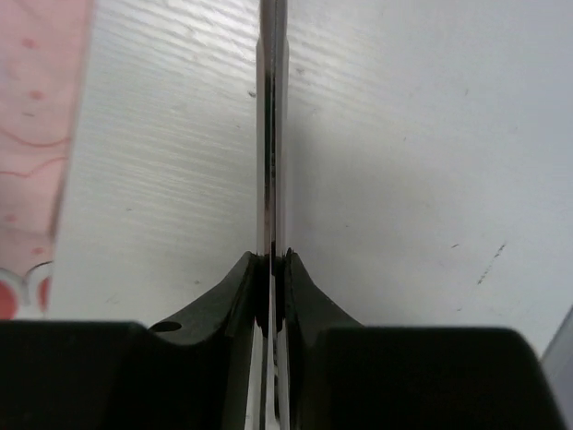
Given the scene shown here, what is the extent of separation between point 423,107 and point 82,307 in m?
0.190

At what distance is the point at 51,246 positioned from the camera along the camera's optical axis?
17.1 centimetres

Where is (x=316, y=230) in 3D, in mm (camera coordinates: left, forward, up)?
(-15, 174, -7)

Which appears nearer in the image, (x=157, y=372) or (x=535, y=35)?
(x=157, y=372)

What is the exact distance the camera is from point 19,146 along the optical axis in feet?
0.513

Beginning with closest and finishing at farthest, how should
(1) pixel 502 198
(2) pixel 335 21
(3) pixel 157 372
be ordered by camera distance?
1. (3) pixel 157 372
2. (2) pixel 335 21
3. (1) pixel 502 198

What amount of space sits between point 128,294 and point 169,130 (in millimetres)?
84

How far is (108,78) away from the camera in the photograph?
15.1 centimetres

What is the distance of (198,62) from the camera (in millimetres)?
151

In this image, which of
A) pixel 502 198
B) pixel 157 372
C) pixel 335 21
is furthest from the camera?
pixel 502 198

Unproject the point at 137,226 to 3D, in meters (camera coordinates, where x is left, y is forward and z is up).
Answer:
(0.070, 0.170, -0.005)

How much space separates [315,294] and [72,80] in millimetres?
135

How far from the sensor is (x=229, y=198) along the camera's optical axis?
0.551 ft

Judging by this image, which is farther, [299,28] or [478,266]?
[478,266]

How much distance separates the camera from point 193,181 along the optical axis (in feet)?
0.541

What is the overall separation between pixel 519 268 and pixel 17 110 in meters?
0.247

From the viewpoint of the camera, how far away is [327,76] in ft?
0.508

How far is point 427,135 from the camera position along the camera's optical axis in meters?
0.164

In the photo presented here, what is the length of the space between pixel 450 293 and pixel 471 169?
0.065m

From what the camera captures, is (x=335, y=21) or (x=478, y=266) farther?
(x=478, y=266)

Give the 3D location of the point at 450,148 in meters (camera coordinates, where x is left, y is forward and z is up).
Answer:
(-0.075, 0.166, 0.031)

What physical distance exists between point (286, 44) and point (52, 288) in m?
0.160

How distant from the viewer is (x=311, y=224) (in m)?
0.173
